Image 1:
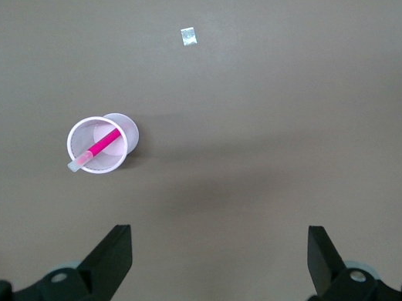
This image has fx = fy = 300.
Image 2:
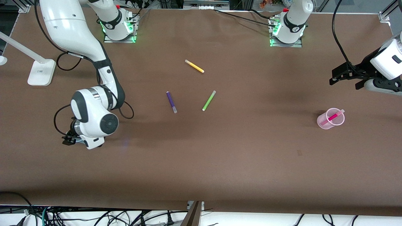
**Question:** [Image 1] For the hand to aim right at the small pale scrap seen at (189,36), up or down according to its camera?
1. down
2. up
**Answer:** 2. up

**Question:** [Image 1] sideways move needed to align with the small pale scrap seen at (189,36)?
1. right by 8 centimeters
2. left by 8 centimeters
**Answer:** 2. left by 8 centimeters

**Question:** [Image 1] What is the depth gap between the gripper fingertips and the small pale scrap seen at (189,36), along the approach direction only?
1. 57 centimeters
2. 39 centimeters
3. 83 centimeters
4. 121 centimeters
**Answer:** 2. 39 centimeters

